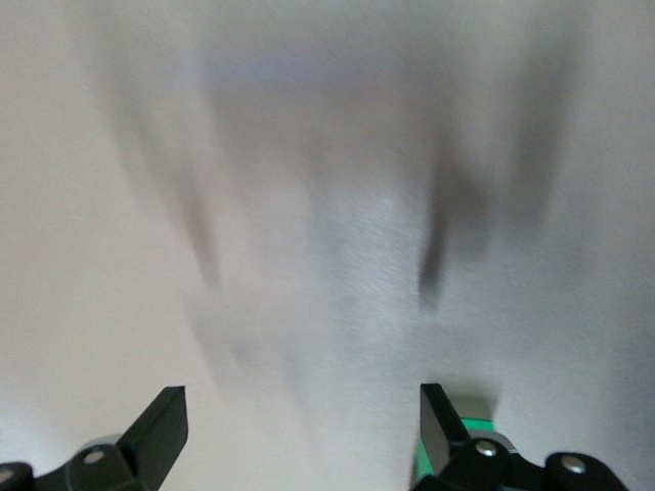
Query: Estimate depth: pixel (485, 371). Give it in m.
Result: 0.186
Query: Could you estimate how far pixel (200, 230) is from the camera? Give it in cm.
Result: 16.3
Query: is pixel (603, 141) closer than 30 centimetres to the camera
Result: Yes
